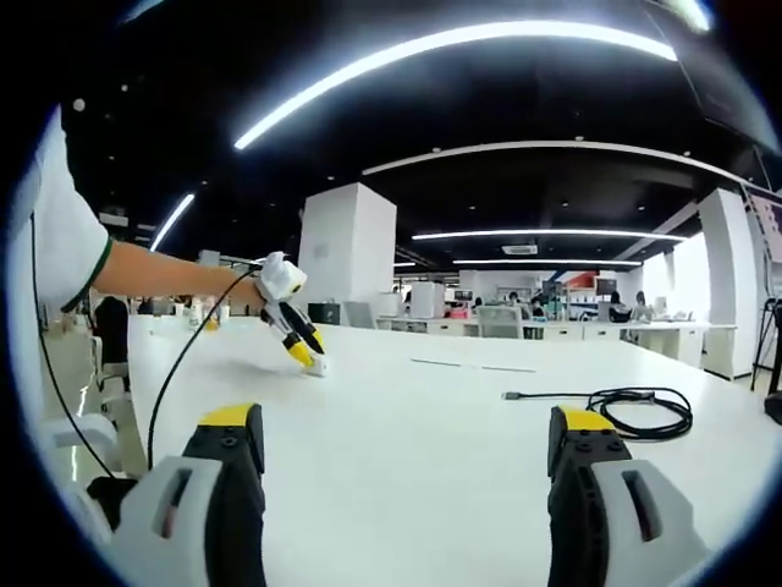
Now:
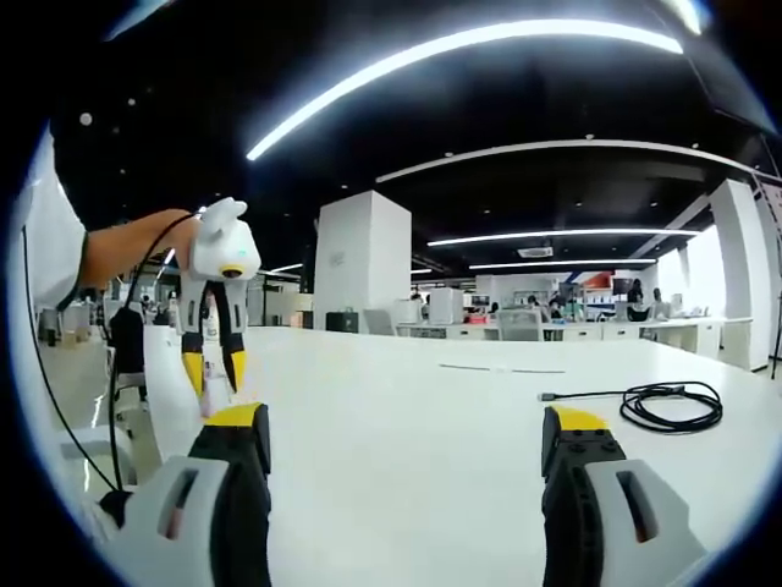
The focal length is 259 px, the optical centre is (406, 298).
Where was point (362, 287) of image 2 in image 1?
[344, 279]
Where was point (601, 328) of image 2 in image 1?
[582, 328]
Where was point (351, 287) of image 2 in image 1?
[333, 279]
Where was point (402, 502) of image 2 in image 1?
[357, 490]
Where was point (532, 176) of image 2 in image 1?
[519, 175]
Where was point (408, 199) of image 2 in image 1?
[394, 193]
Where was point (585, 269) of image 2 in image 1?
[570, 269]
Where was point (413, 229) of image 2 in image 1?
[398, 222]
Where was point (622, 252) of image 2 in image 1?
[607, 253]
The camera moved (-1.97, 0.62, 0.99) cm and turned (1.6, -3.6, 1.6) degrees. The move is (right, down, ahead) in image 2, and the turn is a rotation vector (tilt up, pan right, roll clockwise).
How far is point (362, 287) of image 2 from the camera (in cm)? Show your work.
In image 1: (344, 279)
Lens distortion: small
With the camera's turn undone = (344, 279) rotated by (-1.6, 3.6, -1.6) degrees = (361, 288)
Parallax in x = 361 - 362 = -1 px, too small to triangulate
Estimated depth: about 321.7 cm
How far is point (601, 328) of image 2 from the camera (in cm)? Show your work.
In image 1: (582, 328)
Lens distortion: too large to triangulate
Estimated depth: about 191.6 cm
